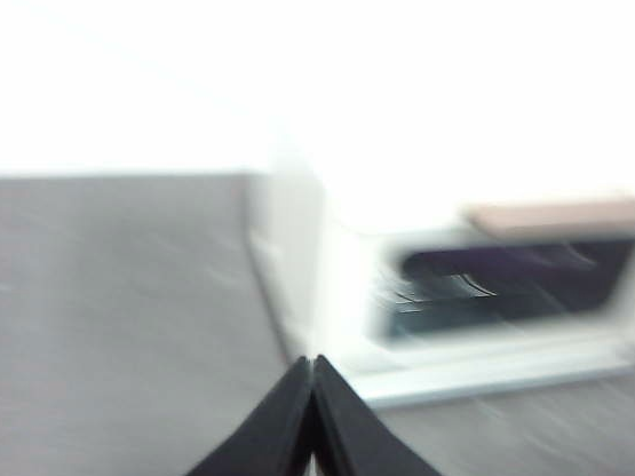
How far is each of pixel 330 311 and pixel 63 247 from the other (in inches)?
14.12

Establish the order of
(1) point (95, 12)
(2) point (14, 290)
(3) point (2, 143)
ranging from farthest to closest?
(3) point (2, 143) > (1) point (95, 12) > (2) point (14, 290)

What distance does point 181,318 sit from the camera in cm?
49.5

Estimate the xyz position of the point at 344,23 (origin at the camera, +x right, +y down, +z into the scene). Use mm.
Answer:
(36, -284, 694)

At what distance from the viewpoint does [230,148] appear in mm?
755

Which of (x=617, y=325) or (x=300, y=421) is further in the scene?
(x=617, y=325)

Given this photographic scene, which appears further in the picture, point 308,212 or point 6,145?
point 6,145

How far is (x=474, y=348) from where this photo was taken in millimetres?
404

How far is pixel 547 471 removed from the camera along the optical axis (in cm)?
38.8

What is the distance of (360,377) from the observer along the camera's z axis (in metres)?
0.387

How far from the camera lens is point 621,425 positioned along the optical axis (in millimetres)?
435

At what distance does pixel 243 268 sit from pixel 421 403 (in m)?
0.246

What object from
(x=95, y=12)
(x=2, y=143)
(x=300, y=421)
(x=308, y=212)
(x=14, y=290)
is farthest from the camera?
(x=2, y=143)

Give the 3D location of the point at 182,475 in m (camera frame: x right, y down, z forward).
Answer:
(-0.093, 0.164, 0.356)

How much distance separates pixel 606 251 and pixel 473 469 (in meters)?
0.188

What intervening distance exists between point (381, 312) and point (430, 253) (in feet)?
0.179

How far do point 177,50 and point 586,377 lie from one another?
0.586m

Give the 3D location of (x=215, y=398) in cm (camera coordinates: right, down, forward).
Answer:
(-8.2, 13.0, 41.7)

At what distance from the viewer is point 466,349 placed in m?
0.402

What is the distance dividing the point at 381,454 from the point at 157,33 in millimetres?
673

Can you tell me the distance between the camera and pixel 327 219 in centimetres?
34.9

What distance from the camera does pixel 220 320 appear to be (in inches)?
19.59

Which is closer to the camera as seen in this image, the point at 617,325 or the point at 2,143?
the point at 617,325
